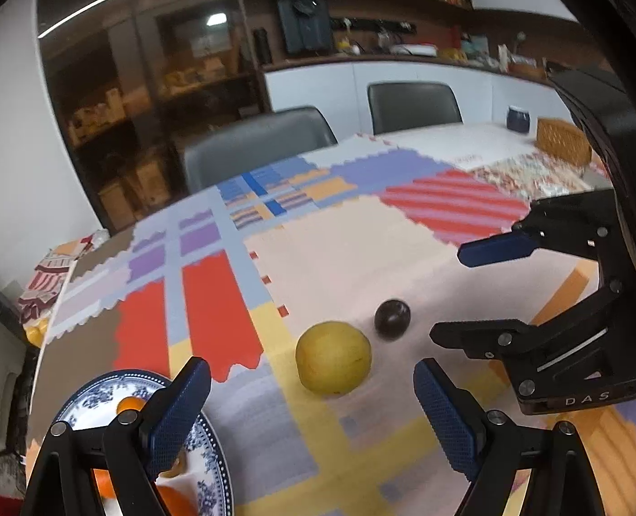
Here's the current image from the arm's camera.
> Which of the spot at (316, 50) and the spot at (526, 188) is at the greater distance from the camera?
The spot at (316, 50).
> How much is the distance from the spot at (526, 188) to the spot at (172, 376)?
About 0.560 m.
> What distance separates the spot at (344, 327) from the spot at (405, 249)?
About 0.148 m.
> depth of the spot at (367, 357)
About 0.158 m.
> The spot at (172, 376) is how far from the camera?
About 0.196 m.
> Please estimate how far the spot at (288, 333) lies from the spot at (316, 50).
About 1.539 m.
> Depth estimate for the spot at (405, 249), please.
About 0.282 m.
